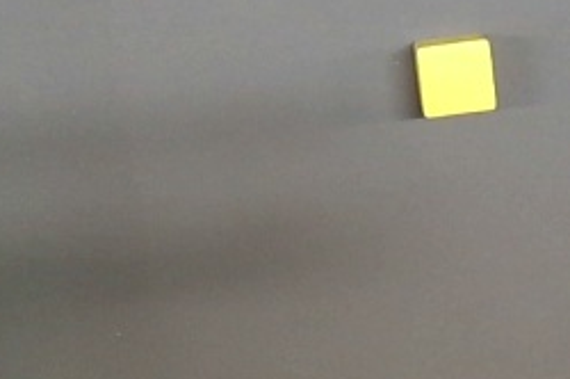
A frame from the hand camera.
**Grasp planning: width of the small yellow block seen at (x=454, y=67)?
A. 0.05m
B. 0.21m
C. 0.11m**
A

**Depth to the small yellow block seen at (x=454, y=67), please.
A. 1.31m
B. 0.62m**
B

